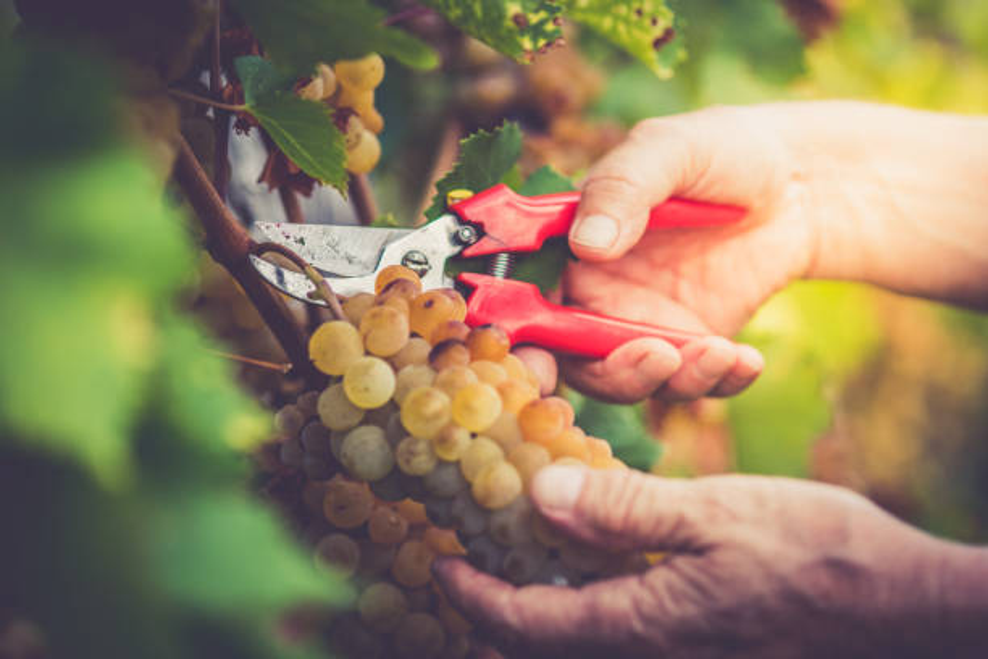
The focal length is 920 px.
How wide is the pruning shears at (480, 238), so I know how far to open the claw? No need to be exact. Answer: 5 cm
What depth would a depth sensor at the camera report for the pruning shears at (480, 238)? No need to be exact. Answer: 37 cm
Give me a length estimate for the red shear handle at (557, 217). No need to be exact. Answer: 12 cm
